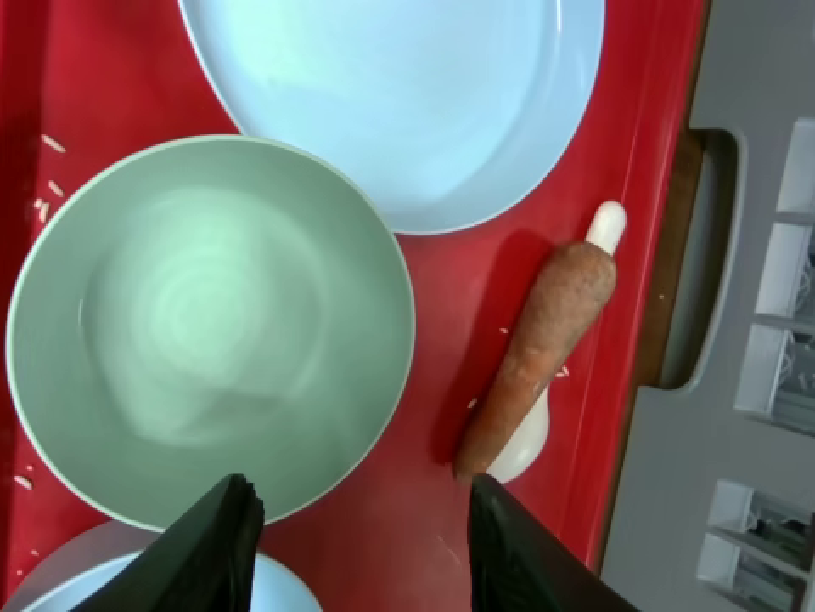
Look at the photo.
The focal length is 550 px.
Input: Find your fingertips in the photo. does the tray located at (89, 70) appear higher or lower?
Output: higher
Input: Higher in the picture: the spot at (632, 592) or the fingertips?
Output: the fingertips
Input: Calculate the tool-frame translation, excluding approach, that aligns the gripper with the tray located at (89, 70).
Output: 3.4 inches to the left / 2.5 inches up
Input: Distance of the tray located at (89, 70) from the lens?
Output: 6.8 inches
